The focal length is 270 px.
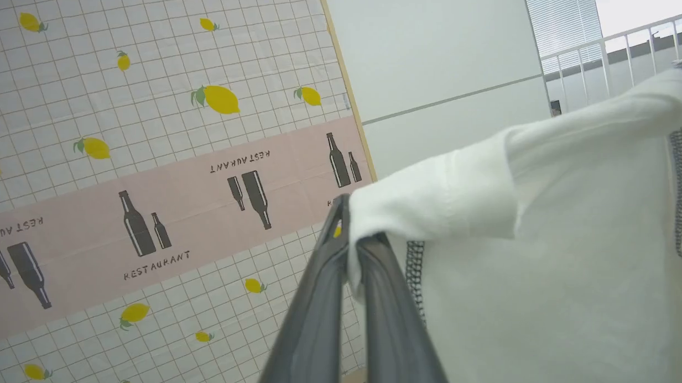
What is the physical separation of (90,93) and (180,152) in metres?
0.254

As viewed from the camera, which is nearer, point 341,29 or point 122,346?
point 122,346

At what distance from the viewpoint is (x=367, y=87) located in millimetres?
1060

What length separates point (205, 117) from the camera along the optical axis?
2.473 ft

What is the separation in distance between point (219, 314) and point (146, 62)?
0.735 m

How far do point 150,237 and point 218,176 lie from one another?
0.785 feet

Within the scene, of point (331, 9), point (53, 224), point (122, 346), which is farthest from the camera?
point (331, 9)

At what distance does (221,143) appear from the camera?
0.771 m

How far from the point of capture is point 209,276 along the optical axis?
78.3cm

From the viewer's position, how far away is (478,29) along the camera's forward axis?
4.001ft

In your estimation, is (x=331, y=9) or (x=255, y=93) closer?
(x=255, y=93)

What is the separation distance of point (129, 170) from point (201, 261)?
1.013 ft

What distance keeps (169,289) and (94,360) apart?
0.266 metres

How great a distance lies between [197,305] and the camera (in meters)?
0.778

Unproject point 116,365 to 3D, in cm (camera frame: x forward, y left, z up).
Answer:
(72.4, 61.7, -48.0)

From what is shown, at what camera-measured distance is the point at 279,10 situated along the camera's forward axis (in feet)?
2.617

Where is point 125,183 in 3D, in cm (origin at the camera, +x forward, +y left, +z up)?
(69.9, 56.8, 2.1)

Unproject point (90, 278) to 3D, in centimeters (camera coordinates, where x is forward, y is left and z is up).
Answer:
(68.8, 65.3, -22.8)

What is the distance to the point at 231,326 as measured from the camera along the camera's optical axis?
814 millimetres

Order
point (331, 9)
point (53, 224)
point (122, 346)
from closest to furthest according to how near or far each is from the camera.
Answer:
point (53, 224) < point (122, 346) < point (331, 9)

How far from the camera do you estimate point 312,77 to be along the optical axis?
2.758 ft

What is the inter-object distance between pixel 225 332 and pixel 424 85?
3.861ft

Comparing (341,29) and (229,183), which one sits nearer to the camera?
(229,183)
